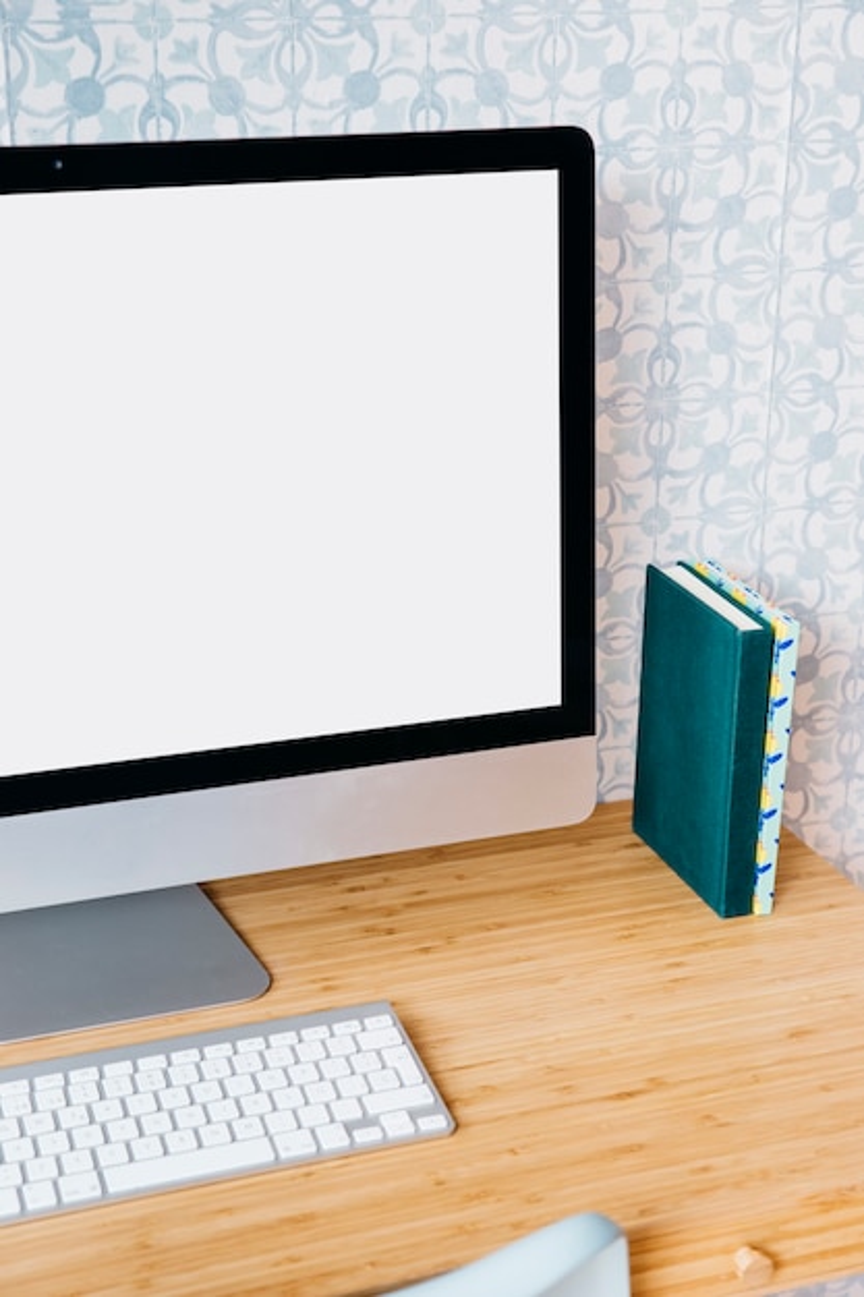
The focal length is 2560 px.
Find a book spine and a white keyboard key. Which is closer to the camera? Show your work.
Book spine: pixel (773, 726), depth ~ 155.2 cm
White keyboard key: pixel (189, 1165), depth ~ 133.2 cm
Comparison: 133.2 < 155.2
Closer: white keyboard key
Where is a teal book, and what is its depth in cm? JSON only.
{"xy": [703, 734], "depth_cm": 158.0}
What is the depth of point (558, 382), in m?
1.47
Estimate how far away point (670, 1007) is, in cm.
148.2
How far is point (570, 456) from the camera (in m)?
1.49
